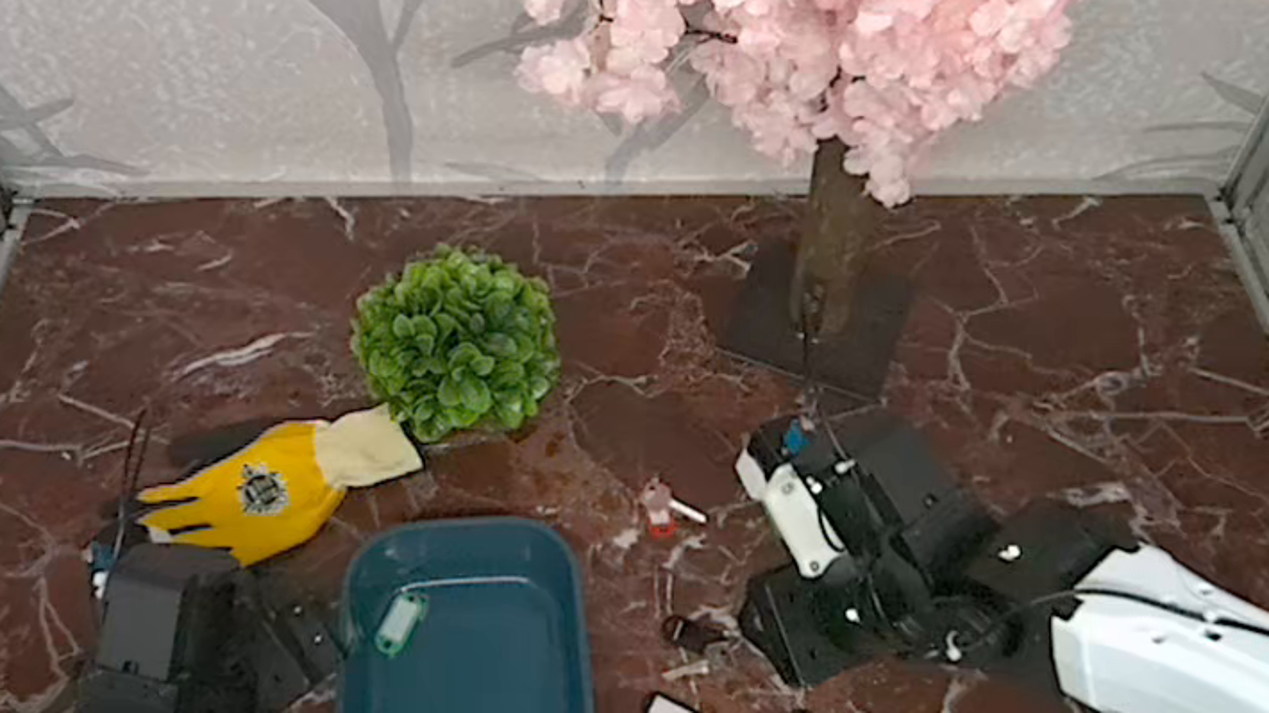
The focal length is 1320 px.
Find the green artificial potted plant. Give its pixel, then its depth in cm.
(458, 340), 95.5 cm
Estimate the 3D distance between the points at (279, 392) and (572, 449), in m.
0.25
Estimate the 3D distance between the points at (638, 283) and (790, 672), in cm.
48.3
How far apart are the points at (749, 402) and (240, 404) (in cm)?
41.9
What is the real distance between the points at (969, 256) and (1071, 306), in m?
0.10
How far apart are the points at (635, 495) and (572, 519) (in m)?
0.05
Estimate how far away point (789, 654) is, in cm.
74.1
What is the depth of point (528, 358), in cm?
96.5
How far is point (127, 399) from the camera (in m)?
1.09
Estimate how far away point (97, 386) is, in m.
1.10
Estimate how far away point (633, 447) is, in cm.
106.6
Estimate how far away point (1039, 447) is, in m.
1.06
